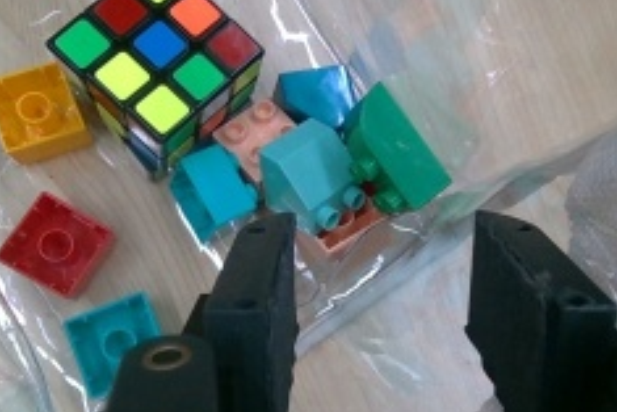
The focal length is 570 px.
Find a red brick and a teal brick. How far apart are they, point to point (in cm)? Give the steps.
Red brick: at (53, 245), depth ≈ 22.6 cm
Teal brick: at (308, 171), depth ≈ 23.0 cm
Difference across the image ≈ 10.5 cm
Depth difference = 23.0 - 22.6 = 0.4 cm
Total distance = sqrt(difference across the image^2 + depth difference^2) = sqrt(10.5^2 + 0.4^2) = 10.5 cm
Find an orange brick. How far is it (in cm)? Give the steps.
Location: (35, 108)
Edges: (22, 70), (50, 155)
Size in the image = sqrt((50 - 22)^2 + (155 - 70)^2) = 89 px
Actual size ≈ 3.5 cm
Distance from the camera = focal length * actual size / size in the image = 570 * 3.5 / 89 = 22.4 cm
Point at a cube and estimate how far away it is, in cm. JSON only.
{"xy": [156, 43], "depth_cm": 20.9}
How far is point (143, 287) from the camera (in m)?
0.248
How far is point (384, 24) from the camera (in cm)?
29.9
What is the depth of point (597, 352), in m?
0.071
